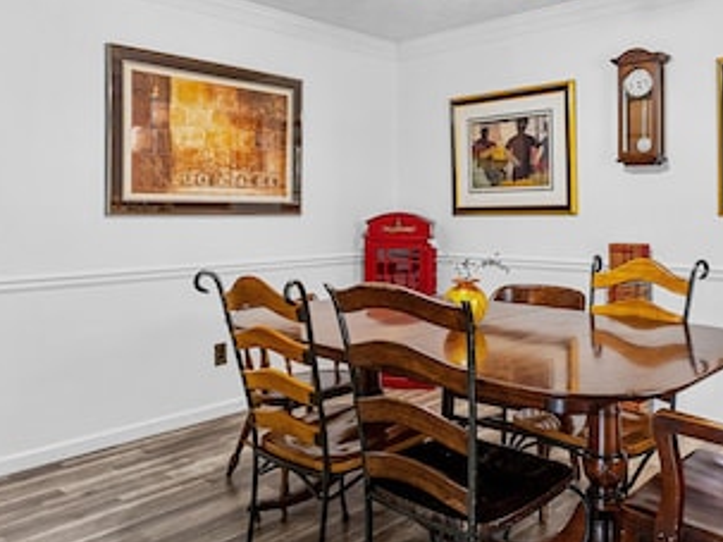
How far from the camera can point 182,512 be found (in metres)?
2.92

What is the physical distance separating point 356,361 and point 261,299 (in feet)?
1.88

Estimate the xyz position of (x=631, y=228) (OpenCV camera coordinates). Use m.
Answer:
(1.57, -0.25, 3.79)

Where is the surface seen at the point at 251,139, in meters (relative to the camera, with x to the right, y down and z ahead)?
(-0.65, -0.81, 4.17)

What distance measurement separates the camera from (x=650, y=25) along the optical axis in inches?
141

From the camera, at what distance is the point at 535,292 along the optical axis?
3.07 meters

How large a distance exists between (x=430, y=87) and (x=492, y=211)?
1042 mm

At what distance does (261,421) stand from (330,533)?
0.71 metres

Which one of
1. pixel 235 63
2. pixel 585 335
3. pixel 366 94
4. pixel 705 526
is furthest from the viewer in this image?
pixel 366 94

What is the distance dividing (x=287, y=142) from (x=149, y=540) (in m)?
2.48

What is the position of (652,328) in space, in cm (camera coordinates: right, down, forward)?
(103, 20, 234)

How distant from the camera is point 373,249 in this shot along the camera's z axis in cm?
466

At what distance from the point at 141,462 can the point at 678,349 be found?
2.61m

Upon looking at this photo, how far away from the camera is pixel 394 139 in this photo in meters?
5.06

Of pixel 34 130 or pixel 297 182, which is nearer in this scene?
pixel 34 130

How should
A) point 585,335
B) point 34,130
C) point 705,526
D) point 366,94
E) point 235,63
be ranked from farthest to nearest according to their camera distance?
point 366,94, point 235,63, point 34,130, point 585,335, point 705,526

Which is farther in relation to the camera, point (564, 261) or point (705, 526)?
point (564, 261)

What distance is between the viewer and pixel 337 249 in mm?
4767

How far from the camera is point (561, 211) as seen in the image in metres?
4.13

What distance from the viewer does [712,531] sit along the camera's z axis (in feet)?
4.97

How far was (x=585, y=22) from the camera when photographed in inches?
152

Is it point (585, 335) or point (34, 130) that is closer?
point (585, 335)

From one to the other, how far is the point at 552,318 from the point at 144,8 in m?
2.70
